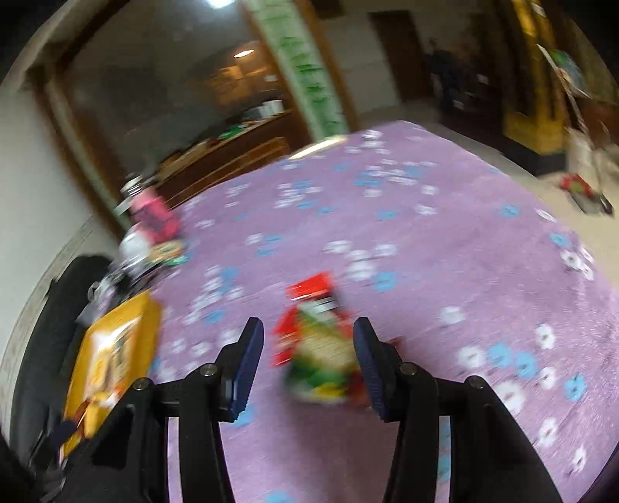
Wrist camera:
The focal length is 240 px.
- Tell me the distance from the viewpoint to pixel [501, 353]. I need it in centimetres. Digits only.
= 12.0
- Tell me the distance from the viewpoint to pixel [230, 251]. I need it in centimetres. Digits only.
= 35.9
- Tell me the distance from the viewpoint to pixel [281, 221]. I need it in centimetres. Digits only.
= 36.7
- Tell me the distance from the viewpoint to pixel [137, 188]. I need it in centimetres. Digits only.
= 44.9
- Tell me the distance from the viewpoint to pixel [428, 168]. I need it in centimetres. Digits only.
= 31.6
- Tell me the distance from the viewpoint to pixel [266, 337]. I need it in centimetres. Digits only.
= 22.0
